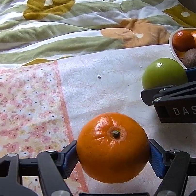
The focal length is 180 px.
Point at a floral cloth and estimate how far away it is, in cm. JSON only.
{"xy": [25, 104], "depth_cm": 22.3}
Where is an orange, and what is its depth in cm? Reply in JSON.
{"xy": [112, 147], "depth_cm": 11.5}
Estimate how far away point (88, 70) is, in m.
0.270
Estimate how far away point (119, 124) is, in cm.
12.6
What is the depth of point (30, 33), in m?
0.622
